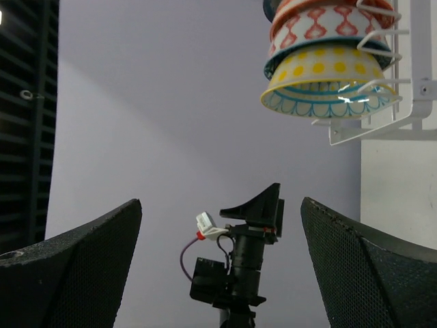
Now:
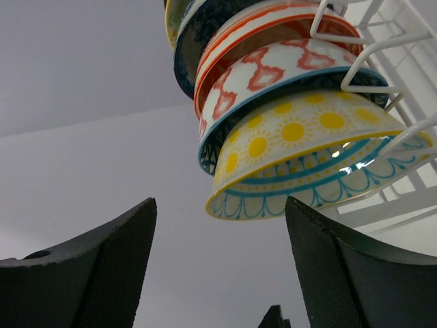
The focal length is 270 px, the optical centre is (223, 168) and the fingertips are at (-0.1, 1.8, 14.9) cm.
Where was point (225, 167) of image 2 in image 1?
[278, 77]
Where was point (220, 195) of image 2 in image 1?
[270, 92]
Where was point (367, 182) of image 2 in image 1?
[363, 108]
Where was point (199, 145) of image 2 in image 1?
[268, 60]
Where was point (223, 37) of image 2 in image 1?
out of view
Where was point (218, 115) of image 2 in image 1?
[283, 47]
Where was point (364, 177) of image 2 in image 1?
[363, 105]
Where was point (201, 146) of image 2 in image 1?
[268, 61]
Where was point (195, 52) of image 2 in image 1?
out of view
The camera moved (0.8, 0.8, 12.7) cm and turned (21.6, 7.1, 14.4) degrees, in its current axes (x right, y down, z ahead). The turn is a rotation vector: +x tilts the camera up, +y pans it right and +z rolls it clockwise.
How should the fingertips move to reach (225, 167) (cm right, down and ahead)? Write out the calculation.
In image 1: (278, 77)
Lens distortion: small, but the parallax is too slight for a reliable depth
Estimated depth ~ 13.2 cm
Right of the camera = (x - centre x) * depth / focal length = (225 - 223) * 13.2 / 270 = 0.1 cm
Down from the camera = (y - centre y) * depth / focal length = (167 - 168) * 13.2 / 270 = 0.0 cm
Offset = (right, down, depth) - fingertips = (0.1, 0.0, 13.2) - (-0.1, 1.8, 14.9) = (0.2, -1.8, -1.7) cm
Would closing now pinch that exact spot? no
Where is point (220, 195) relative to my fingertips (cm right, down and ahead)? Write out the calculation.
In image 1: (270, 92)
Lens distortion: small
Without the rotation = (270, 92) rotated by (-21.6, -7.1, -14.4) degrees = (228, 190)
Shift in x = 228 - 220 = 8 px, too small to triangulate
Estimated depth ~ 16.5 cm
Right of the camera = (x - centre x) * depth / focal length = (220 - 223) * 16.5 / 270 = -0.2 cm
Down from the camera = (y - centre y) * depth / focal length = (195 - 168) * 16.5 / 270 = 1.6 cm
Offset = (right, down, depth) - fingertips = (-0.2, 1.6, 16.5) - (-0.1, 1.8, 14.9) = (-0.1, -0.2, 1.6) cm
Would closing now pinch that exact spot? maybe
